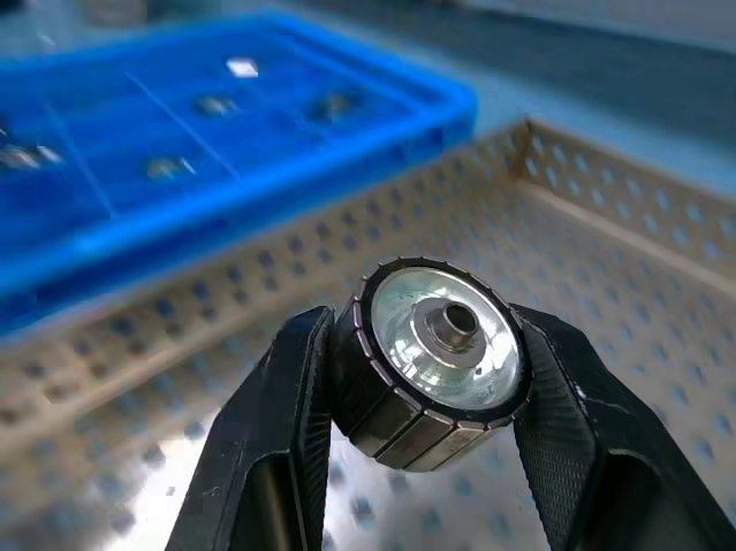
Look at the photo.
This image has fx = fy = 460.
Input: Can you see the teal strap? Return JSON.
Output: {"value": false}
Input: Where in the image can you see a shiny ridged metal roller? Return JSON.
Output: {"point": [441, 344]}
Input: Please tell me whether the spot at pixel x=458, y=326 or the spot at pixel x=21, y=392 is farther from the camera. Return JSON.
Output: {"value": "spot at pixel x=21, y=392"}
